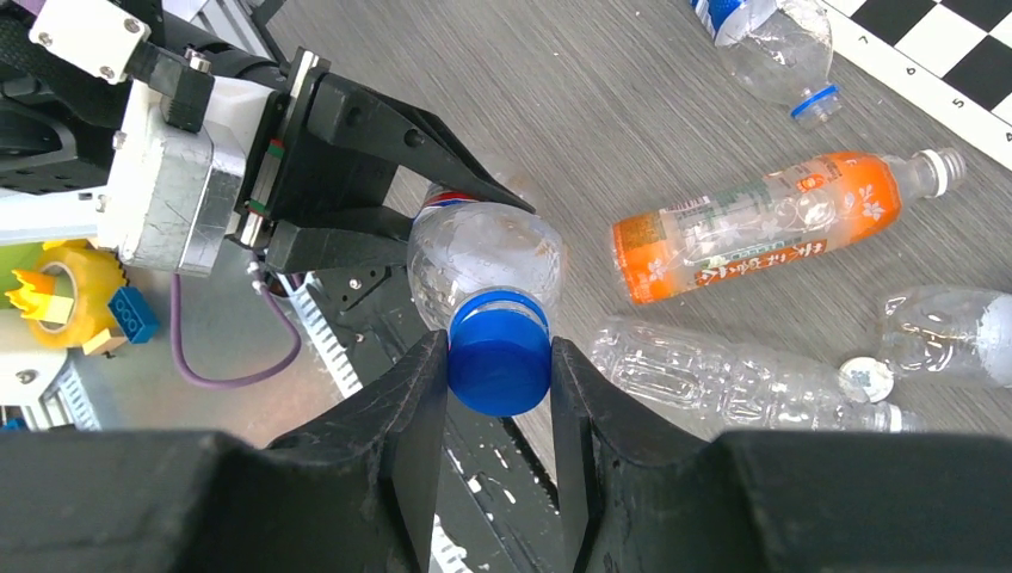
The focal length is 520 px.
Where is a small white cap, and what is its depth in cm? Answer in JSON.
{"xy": [862, 369], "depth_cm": 35.0}
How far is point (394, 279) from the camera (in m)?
0.494
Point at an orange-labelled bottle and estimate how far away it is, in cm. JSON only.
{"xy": [767, 223], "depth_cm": 32.7}
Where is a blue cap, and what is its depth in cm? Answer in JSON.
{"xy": [500, 345], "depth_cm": 13.8}
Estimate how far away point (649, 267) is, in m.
0.350
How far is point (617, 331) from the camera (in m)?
0.368
